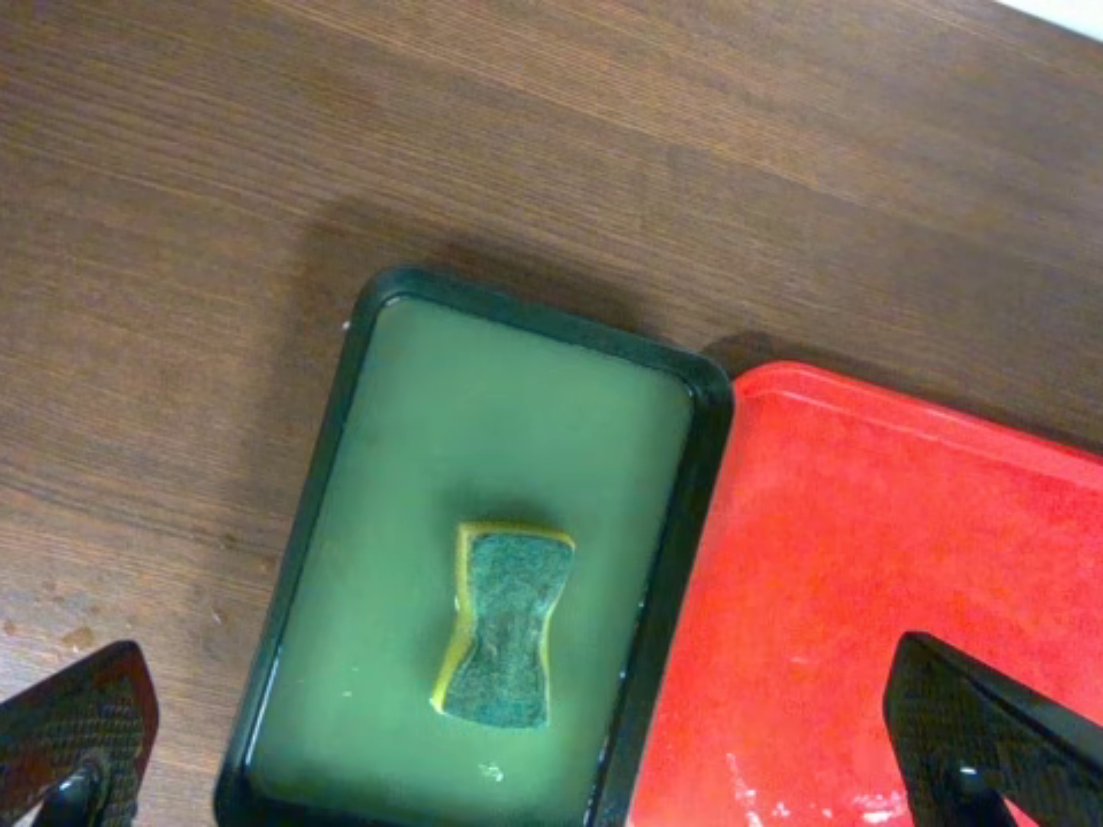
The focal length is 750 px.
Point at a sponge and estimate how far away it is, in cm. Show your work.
Location: (515, 559)
Edge pixels: (487, 725), (519, 523)
Apparent span = sqrt((519 - 487)^2 + (725 - 523)^2) = 205 px
Real span ≈ 9.6 cm
Depth = focal length * real span / apparent span = 750 * 9.6 / 205 = 35.1 cm
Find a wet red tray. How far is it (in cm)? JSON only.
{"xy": [908, 518], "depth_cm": 42.2}
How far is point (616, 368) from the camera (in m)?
0.39
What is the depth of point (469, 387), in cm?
38.1
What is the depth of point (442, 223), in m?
0.39
